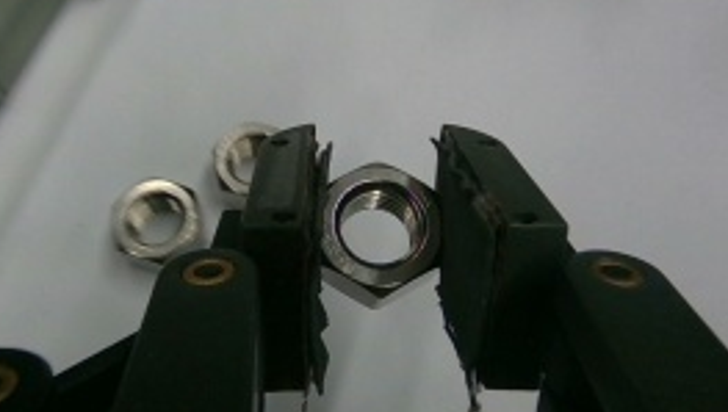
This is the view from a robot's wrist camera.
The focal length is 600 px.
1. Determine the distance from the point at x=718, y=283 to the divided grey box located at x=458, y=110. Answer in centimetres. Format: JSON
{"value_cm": null}
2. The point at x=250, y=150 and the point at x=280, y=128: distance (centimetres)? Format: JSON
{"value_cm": 1.5}
